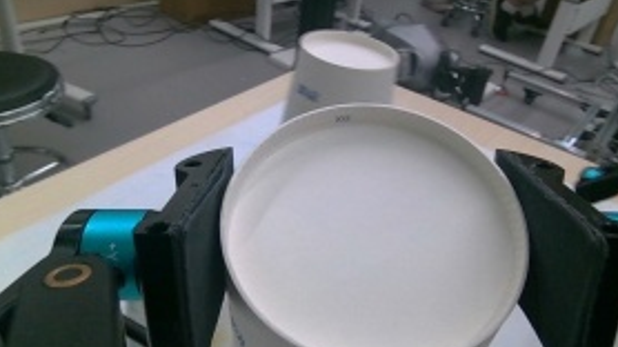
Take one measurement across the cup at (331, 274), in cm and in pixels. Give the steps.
Physical size ≈ 5.0 cm
Endpoints: (227, 274), (525, 274)
Size in pixels = 525 - 227 = 298 px
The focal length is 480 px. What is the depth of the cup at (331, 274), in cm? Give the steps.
Depth = focal length · physical size / size in pixels = 480 · 5.0 / 298 = 8.1 cm
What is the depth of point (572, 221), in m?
0.08
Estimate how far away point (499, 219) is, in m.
0.09
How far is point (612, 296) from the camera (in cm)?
7.2
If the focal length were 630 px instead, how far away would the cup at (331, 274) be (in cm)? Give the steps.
Depth = focal length · physical size / size in pixels = 630 · 5.0 / 298 = 10.6 cm
